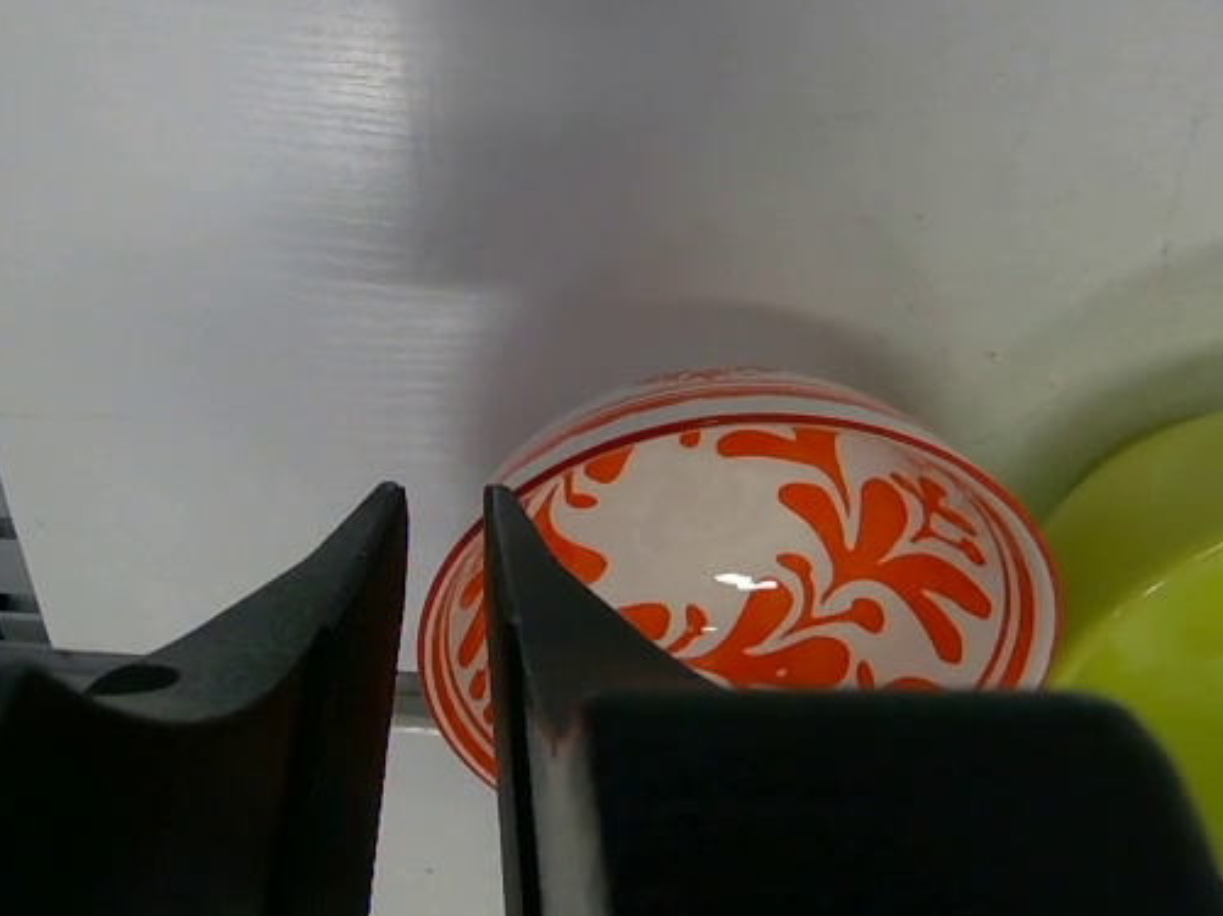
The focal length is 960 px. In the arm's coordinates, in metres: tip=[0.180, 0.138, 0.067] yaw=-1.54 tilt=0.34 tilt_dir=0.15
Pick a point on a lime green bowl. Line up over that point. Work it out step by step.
Lime green bowl: at (1158, 533)
Spot straight below the gripper: (467, 318)
Offset right in the image ≈ 0.121 m
Offset up in the image ≈ -0.011 m
Image right, in the arm's axes = (cos(yaw), sin(yaw)) = (cos(-1.54), sin(-1.54)) = (0.031, -1.000)
Image up, in the arm's axes = (-sin(yaw), cos(yaw)) = (1.000, 0.031)
Move = offset right · image right + offset up · image up = 0.121 · (0.031, -1.000) + (-0.011) · (1.000, 0.031) = (-0.007, -0.121) m
Goal = tip + move = (0.180, 0.138) + (-0.007, -0.121) = (0.173, 0.017) m
Distance to move = √((-0.007)² + (-0.121)²) = 0.121 m
Lined up to begin with (within 0.02 m)? 0.121 ≥ 0.02, so no
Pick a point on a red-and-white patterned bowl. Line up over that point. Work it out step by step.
Red-and-white patterned bowl: at (772, 521)
Spot straight below the gripper: (467, 318)
Offset right in the image ≈ 0.068 m
Offset up in the image ≈ -0.039 m
Image right, in the arm's axes = (cos(yaw), sin(yaw)) = (cos(-1.54), sin(-1.54)) = (0.031, -1.000)
Image up, in the arm's axes = (-sin(yaw), cos(yaw)) = (1.000, 0.031)
Move = offset right · image right + offset up · image up = 0.068 · (0.031, -1.000) + (-0.039) · (1.000, 0.031) = (-0.037, -0.069) m
Goal = tip + move = (0.180, 0.138) + (-0.037, -0.069) = (0.143, 0.069) m
Distance to move = √((-0.037)² + (-0.069)²) = 0.078 m
Lined up to begin with (within 0.02 m)? 0.078 ≥ 0.02, so no
